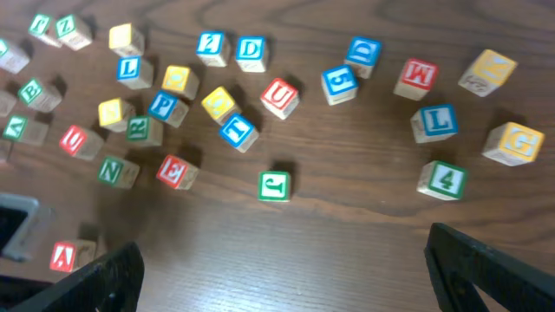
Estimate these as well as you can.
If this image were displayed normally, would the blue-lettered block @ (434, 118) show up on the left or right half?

right

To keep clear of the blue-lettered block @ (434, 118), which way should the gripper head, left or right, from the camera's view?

left

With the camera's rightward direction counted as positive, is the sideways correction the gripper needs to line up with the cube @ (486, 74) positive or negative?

positive

